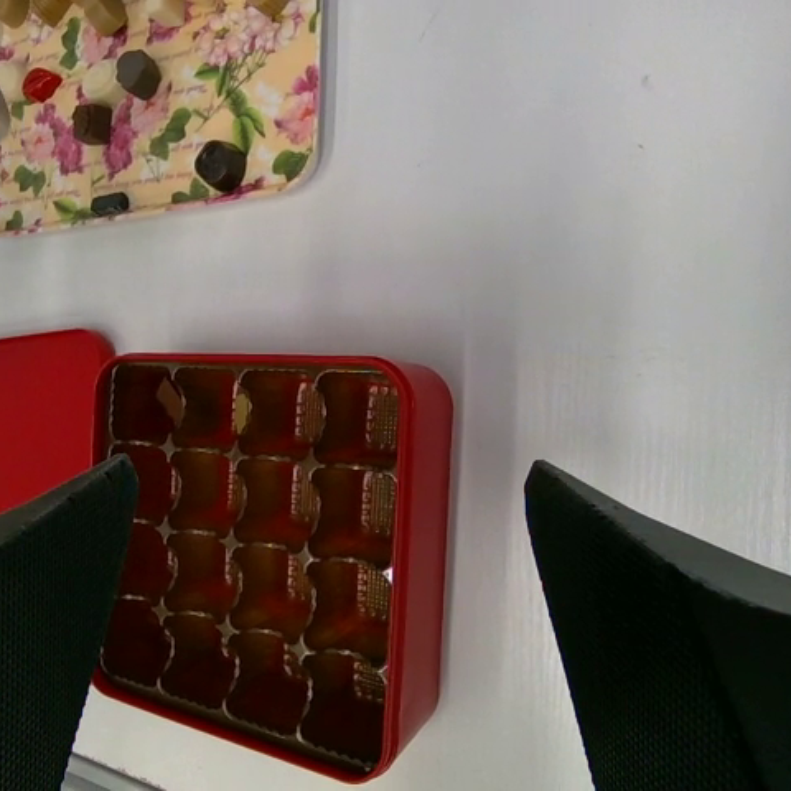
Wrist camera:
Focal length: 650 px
Of the gripper's right or left sides in the wrist camera view, which one lacks the red sweet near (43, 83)? Right.
Would shifting the gripper slightly leftward, as seen by the camera, bring it nearer to the red sweet? Yes.
